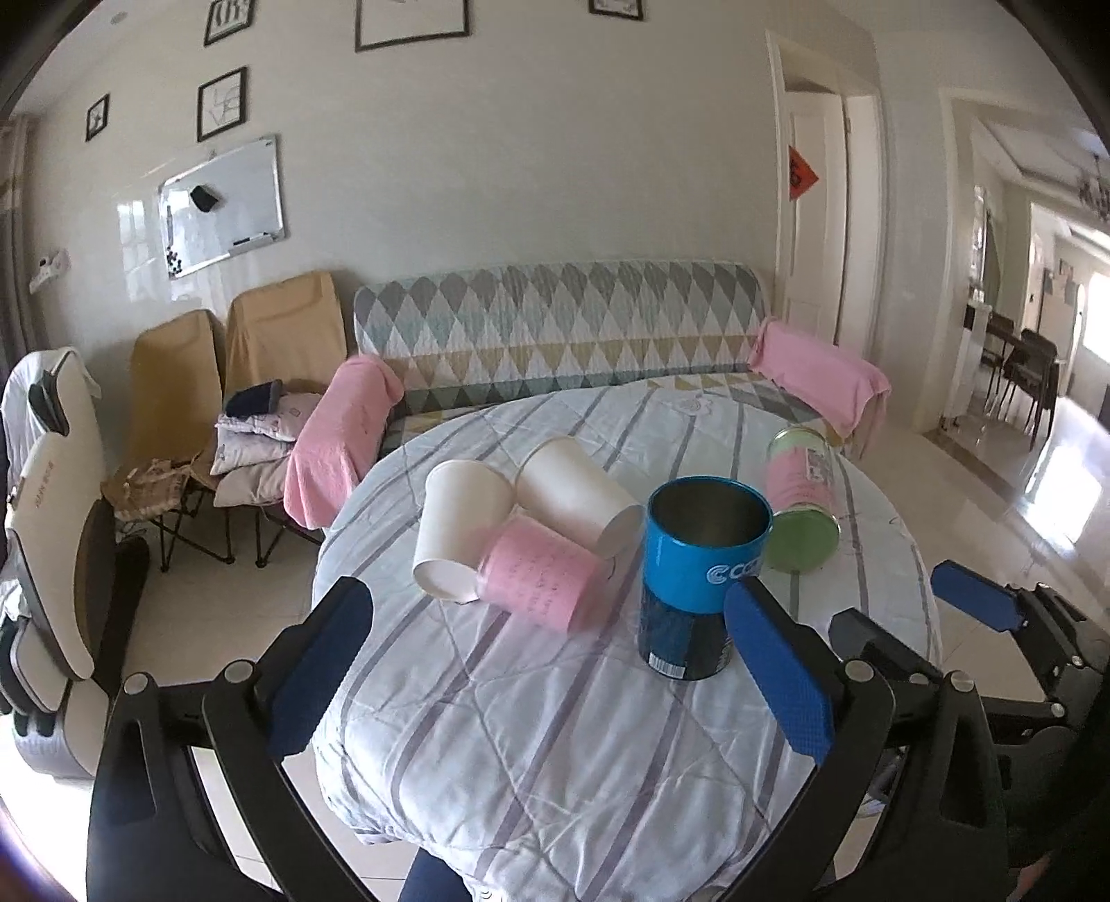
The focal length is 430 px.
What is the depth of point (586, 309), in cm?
136.8
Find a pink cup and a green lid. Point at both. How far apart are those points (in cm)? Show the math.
Pink cup: at (538, 576), depth ≈ 24.0 cm
Green lid: at (802, 511), depth ≈ 25.5 cm
Offset across the image ≈ 18.4 cm
Depth offset = 25.5 − 24.0 = 1.5 cm
Total distance = √(offset across the image² + depth offset²) = √(18.4² + 1.5²) = 18.5 cm
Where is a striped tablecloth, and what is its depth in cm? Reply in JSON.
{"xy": [556, 729], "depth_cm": 19.7}
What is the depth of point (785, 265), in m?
1.633
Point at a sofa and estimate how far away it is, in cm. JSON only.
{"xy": [556, 334], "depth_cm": 136.8}
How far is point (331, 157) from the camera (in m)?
1.070
